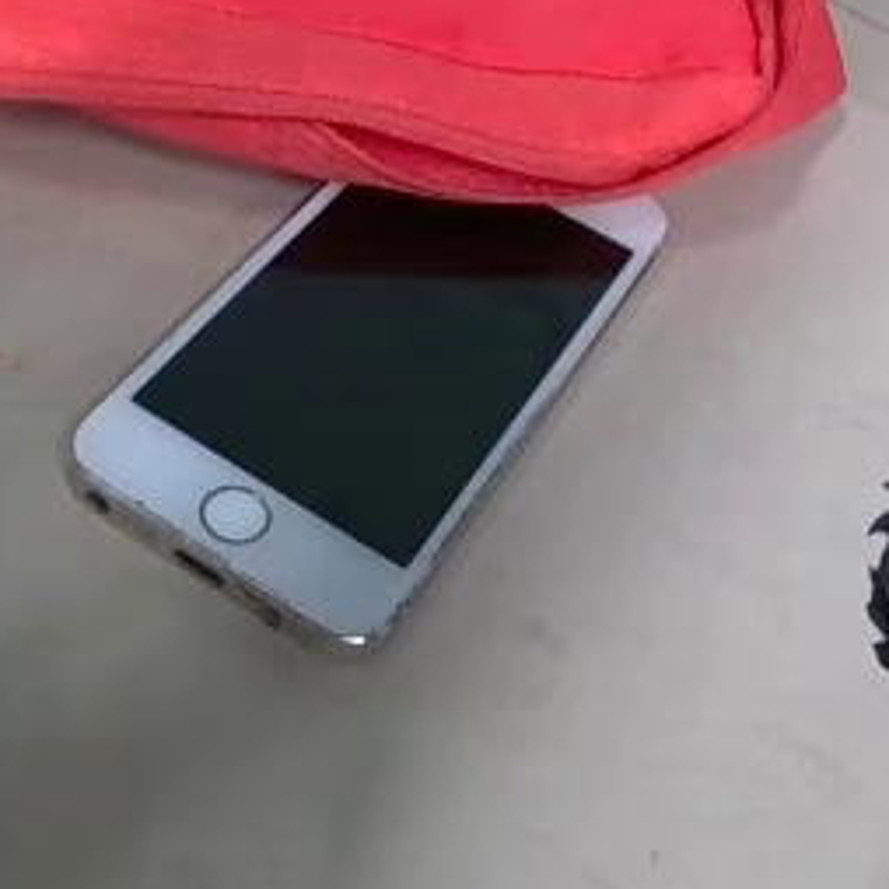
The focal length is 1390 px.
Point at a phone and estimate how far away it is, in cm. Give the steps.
Position in the image: (306, 446)
Endpoints: (242, 263), (513, 456)
Apparent span = √((513 − 242)² + (456 − 263)²) = 333 px
Real span ≈ 5.5 cm
Depth = focal length × real span ÷ apparent span = 1390 × 5.5 ÷ 333 = 23.0 cm
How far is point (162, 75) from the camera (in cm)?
22.7
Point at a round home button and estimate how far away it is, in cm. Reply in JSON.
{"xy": [236, 516], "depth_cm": 19.9}
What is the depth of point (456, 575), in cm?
20.3
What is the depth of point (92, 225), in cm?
23.8
